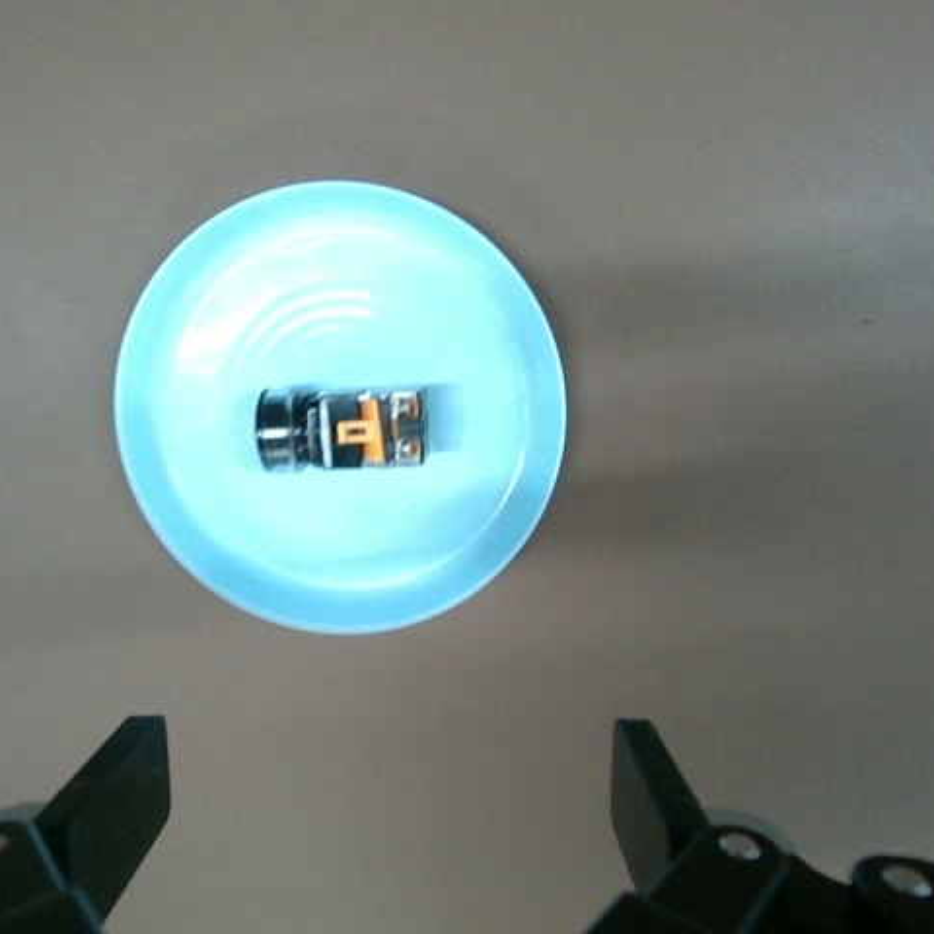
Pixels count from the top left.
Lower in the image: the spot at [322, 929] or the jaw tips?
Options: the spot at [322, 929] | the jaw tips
the spot at [322, 929]
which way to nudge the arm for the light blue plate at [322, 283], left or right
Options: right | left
left
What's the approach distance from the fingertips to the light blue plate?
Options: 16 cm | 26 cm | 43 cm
16 cm
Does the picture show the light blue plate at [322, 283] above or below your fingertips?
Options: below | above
above
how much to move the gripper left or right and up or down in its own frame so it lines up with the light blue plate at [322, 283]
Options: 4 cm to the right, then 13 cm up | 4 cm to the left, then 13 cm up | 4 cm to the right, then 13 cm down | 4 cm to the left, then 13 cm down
4 cm to the left, then 13 cm up
